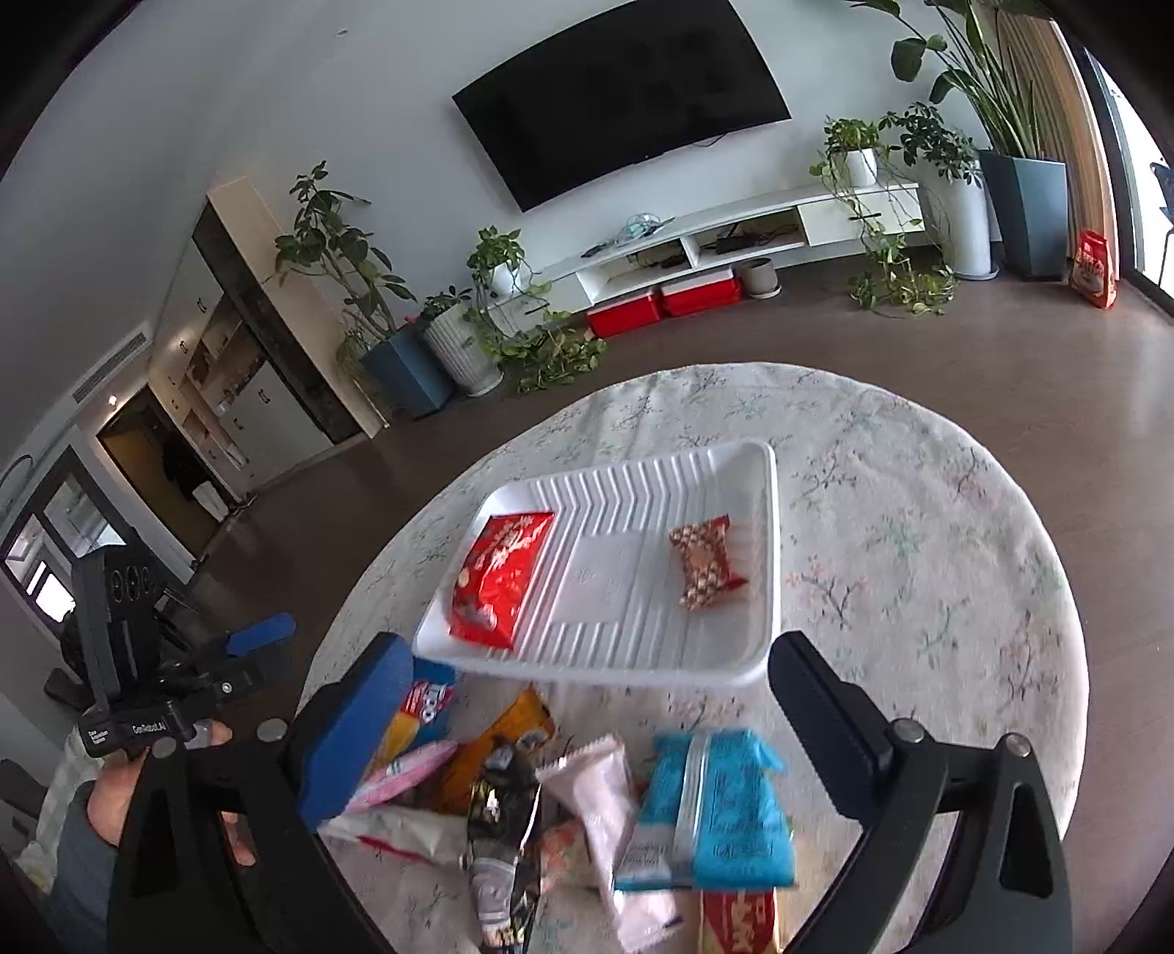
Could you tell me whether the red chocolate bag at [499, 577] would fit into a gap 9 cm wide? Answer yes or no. yes
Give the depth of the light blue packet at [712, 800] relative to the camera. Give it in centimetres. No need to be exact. That's 16 cm.
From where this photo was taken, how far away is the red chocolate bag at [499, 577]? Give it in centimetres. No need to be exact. 33 cm or so.
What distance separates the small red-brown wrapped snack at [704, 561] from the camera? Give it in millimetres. About 286 mm from the camera.
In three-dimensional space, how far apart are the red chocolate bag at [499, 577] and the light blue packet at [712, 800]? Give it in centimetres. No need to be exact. approx 22 cm
